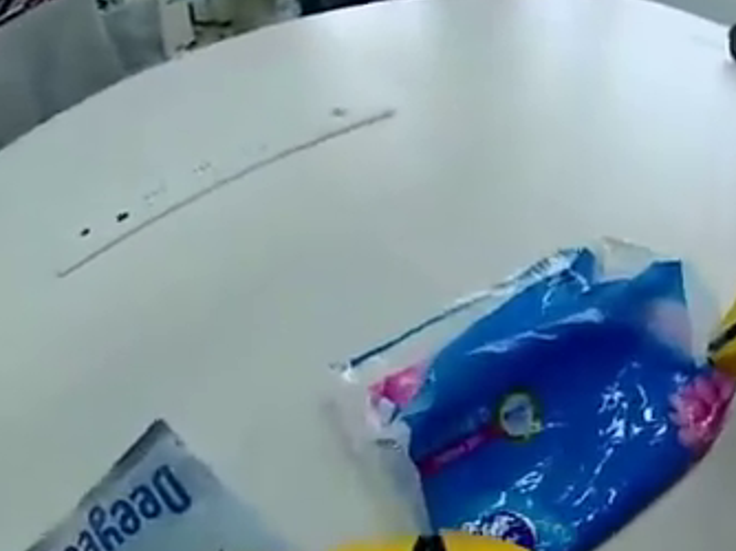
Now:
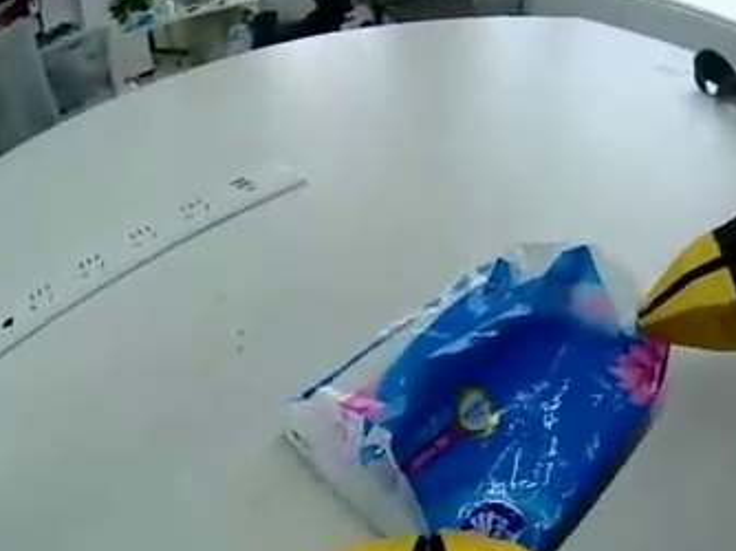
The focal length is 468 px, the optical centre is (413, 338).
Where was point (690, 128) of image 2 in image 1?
[726, 98]
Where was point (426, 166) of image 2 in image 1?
[495, 107]
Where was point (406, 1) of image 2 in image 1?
out of view
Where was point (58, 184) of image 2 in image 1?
[148, 121]
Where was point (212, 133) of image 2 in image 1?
[297, 79]
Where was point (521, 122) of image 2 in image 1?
[572, 78]
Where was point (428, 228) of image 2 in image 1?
[503, 149]
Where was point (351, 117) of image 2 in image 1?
[423, 69]
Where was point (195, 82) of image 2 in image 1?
[265, 41]
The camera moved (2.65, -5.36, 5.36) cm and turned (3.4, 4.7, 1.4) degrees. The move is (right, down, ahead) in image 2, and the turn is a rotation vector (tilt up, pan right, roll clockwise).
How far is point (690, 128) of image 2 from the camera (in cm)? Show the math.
In image 1: (726, 98)
Lens distortion: too large to triangulate
Estimated depth ≈ 45.8 cm
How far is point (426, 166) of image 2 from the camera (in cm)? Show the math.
In image 1: (495, 107)
Lens distortion: too large to triangulate
Estimated depth ≈ 33.3 cm
